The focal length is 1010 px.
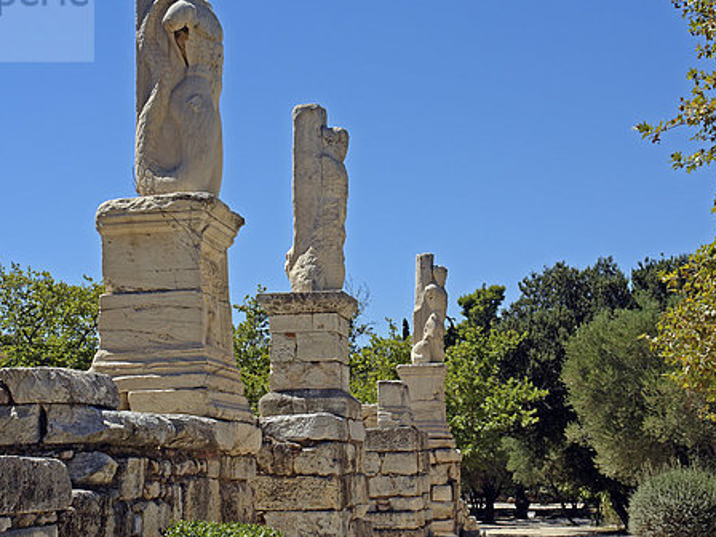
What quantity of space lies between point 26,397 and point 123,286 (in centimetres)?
187

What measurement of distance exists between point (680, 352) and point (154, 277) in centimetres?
585

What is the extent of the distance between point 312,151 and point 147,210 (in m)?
4.23

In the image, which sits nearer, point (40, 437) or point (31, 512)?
point (31, 512)

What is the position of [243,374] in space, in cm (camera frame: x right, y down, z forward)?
(-257, 238, 2267)

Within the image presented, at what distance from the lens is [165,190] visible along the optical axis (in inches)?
254

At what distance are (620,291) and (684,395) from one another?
12.6m

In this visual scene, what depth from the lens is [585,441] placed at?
27405 mm

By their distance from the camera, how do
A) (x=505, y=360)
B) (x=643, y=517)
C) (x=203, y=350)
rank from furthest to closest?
(x=505, y=360) > (x=643, y=517) > (x=203, y=350)

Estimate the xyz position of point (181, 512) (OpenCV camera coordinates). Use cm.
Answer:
(-94, 129, 536)

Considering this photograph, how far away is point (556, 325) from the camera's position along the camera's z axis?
33938mm

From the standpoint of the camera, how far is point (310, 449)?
896 centimetres

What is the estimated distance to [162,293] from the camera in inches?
245

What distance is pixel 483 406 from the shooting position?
26076 mm

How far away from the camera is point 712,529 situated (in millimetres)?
16624

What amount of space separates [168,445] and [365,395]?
19836 mm

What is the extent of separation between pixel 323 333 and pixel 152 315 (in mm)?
3719

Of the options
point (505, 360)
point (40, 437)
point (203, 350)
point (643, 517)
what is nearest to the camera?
point (40, 437)

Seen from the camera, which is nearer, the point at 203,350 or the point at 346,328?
the point at 203,350

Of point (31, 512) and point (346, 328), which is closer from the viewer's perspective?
point (31, 512)

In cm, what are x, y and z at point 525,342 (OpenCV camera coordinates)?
(555, 247, 3385)

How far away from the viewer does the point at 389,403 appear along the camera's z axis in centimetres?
1537

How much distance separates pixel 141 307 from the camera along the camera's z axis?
20.4 feet
